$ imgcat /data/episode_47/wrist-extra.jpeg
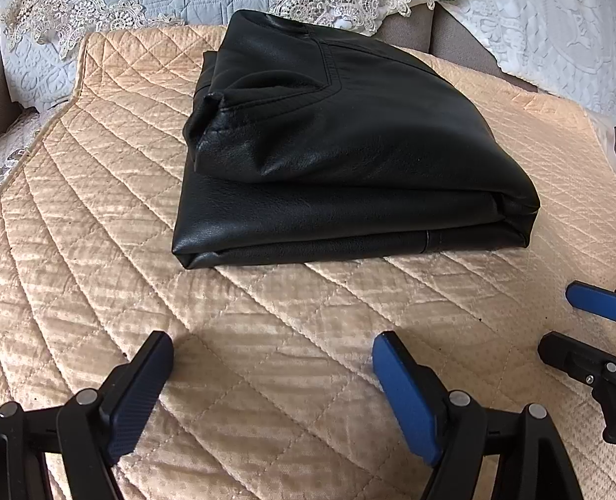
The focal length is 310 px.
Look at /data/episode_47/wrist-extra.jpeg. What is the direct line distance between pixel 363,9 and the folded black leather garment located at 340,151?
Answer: The distance is about 13 inches.
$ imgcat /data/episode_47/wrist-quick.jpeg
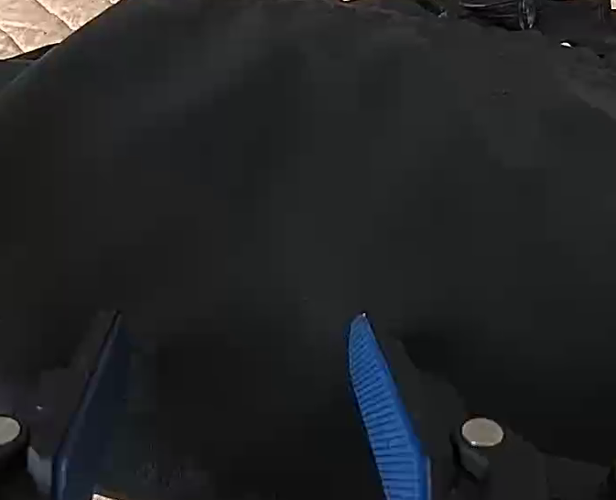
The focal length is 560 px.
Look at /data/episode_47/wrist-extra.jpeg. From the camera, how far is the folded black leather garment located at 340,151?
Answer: It's roughly 4 inches from the lens.
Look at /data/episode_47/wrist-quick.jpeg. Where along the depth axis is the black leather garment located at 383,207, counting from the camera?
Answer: Around 7 inches.
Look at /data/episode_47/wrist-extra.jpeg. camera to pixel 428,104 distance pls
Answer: 6 inches, roughly.
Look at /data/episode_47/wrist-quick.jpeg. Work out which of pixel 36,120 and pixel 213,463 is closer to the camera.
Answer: Closer: pixel 213,463
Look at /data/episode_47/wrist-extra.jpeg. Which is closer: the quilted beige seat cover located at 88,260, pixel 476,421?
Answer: Pixel 476,421 is closer to the camera.
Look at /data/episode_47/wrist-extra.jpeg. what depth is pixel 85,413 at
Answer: About 2 inches.
